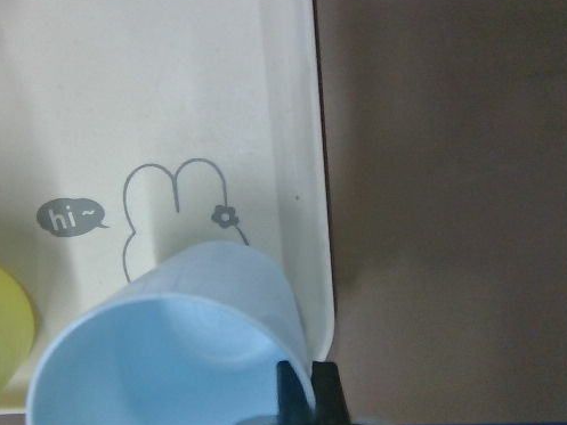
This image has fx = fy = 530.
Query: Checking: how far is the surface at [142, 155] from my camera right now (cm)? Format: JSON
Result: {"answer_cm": 21}
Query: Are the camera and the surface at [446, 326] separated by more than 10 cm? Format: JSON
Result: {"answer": true}
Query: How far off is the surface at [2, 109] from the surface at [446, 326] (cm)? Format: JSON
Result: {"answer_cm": 20}
